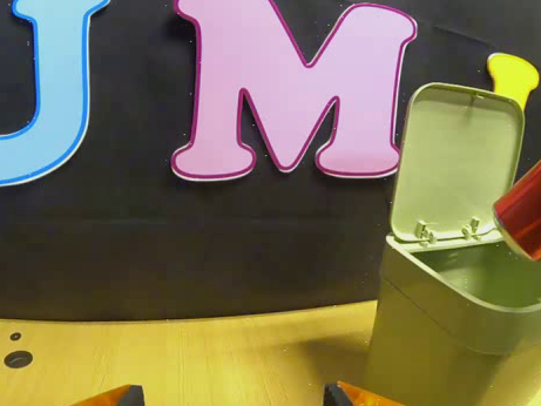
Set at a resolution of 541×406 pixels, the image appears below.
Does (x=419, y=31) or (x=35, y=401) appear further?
(x=419, y=31)

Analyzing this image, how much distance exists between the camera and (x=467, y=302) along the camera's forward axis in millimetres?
256

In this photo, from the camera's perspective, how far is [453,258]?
440 millimetres

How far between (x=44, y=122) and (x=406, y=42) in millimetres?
518

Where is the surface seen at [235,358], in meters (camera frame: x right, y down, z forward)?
(-0.052, 0.284, 0.556)

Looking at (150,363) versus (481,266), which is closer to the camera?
(481,266)

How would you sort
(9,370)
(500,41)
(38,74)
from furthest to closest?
(500,41)
(9,370)
(38,74)

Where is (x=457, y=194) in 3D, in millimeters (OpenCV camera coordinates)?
(225, -15, 413)

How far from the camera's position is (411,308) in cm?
34.0

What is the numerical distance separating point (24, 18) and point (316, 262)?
0.61 meters

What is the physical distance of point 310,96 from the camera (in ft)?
1.62

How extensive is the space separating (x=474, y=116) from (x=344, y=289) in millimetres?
409

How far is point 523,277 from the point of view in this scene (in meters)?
0.39

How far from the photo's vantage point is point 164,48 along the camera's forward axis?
0.42m

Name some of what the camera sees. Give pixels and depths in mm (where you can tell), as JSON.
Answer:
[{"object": "red pop can", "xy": [534, 215]}, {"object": "pale green bin", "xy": [470, 344], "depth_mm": 252}]

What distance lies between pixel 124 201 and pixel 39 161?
13.6 centimetres

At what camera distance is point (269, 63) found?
0.46 meters

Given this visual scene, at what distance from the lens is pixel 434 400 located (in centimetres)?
29.2
